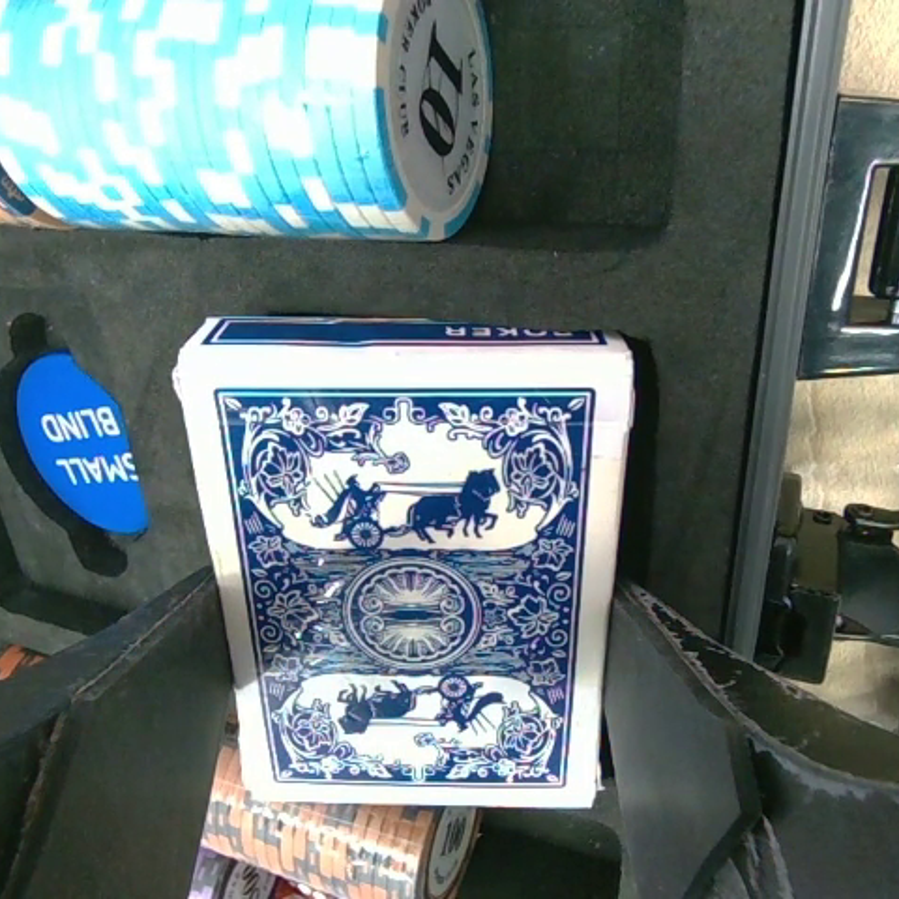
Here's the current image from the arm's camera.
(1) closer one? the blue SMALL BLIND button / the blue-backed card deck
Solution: the blue-backed card deck
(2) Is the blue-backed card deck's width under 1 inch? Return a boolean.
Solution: false
